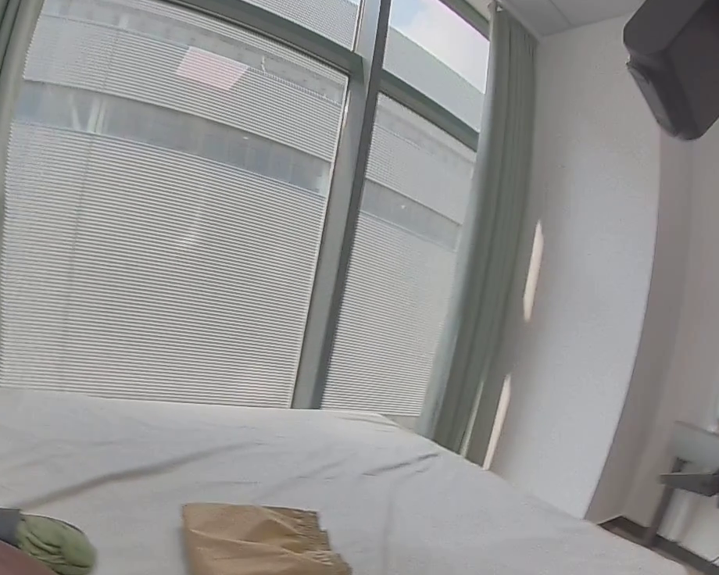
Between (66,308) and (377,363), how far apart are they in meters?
1.413

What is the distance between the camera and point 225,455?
931 millimetres

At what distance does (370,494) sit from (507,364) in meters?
1.684

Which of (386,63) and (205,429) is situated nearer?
(205,429)

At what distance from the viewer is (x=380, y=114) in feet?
6.735

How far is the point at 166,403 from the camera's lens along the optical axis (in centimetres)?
129.2

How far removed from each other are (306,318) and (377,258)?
440mm

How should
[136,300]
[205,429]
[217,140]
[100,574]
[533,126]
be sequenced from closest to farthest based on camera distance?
[100,574] < [205,429] < [136,300] < [217,140] < [533,126]

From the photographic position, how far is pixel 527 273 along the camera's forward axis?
2.438 metres

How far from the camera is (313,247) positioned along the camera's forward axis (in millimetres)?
1892

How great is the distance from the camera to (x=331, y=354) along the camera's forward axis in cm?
183.1

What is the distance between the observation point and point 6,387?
98.3 centimetres

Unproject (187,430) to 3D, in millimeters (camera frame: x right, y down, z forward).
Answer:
(-502, 409, 1067)

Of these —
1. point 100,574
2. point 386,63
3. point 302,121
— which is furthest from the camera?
point 386,63

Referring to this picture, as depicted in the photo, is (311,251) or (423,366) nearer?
(311,251)

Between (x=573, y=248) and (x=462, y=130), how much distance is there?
894 millimetres

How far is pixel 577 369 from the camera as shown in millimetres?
2086

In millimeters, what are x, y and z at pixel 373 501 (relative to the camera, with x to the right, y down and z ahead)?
(51, 498, 886)

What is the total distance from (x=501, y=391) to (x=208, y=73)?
2179 millimetres

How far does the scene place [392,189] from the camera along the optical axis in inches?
81.15

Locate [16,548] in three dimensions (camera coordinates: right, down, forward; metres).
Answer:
(-0.438, 0.319, 0.323)

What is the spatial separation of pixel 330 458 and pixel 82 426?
725mm
